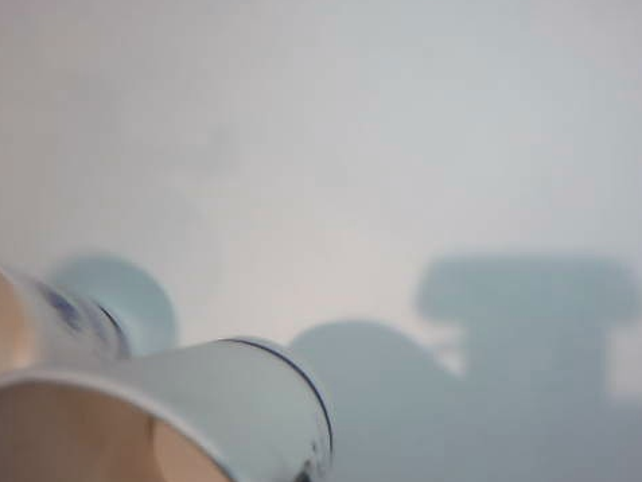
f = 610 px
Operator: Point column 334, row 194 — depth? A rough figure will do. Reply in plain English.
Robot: The estimated depth of point column 334, row 194 from the camera is 27 centimeters.
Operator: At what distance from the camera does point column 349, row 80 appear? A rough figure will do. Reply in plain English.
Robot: In this image, the depth of point column 349, row 80 is roughly 28 centimeters.
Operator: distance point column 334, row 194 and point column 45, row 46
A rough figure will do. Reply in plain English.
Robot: A straight line from point column 334, row 194 to point column 45, row 46 would be 16 centimeters long.
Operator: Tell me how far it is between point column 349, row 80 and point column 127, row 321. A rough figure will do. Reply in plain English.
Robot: As the crow flies, point column 349, row 80 to point column 127, row 321 is 15 centimeters.
